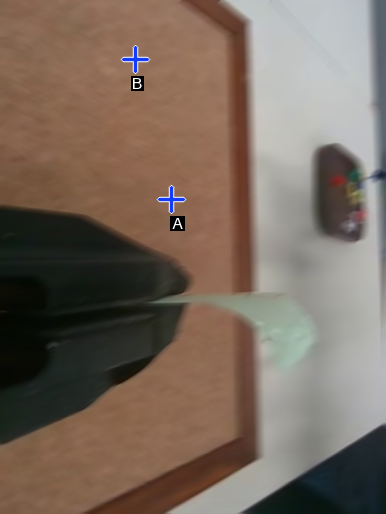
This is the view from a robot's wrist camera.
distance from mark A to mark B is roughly 0.071 metres
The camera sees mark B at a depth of 0.199 metres.
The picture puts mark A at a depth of 0.211 metres.
